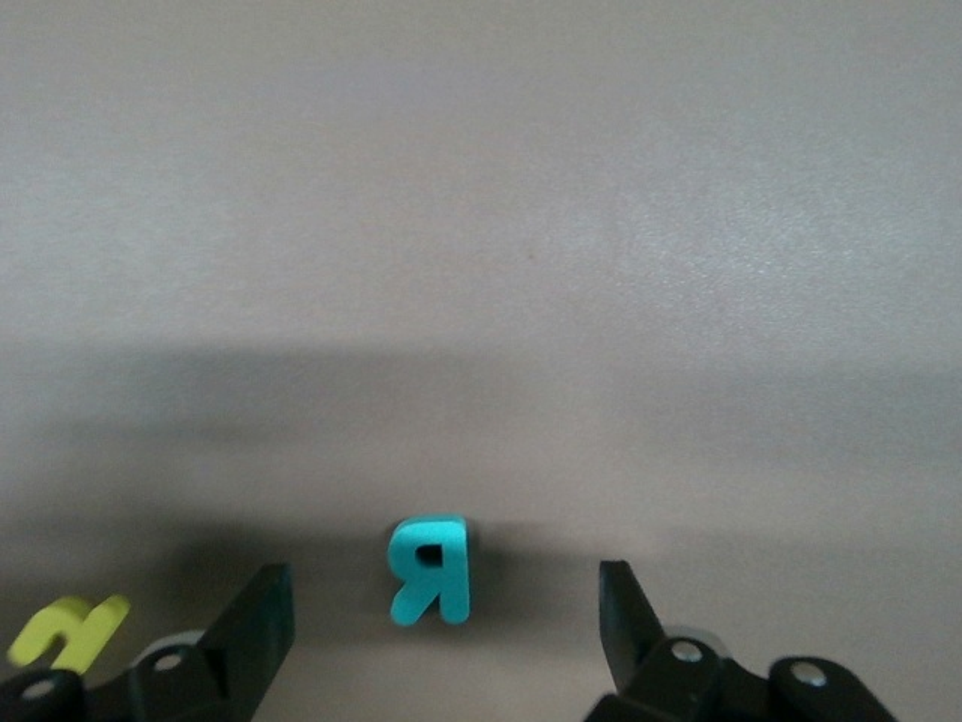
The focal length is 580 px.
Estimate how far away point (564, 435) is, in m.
0.189
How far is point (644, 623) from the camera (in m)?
0.118
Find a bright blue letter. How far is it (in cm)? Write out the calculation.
Position in the image: (429, 545)
Edge pixels: (426, 516), (429, 605)
Span in pixels = sqrt((429 - 426)^2 + (605 - 516)^2) = 89 px
Physical span ≈ 2.9 cm
Depth = focal length * physical span / span in pixels = 580 * 2.9 / 89 = 18.9 cm
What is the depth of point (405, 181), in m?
0.185
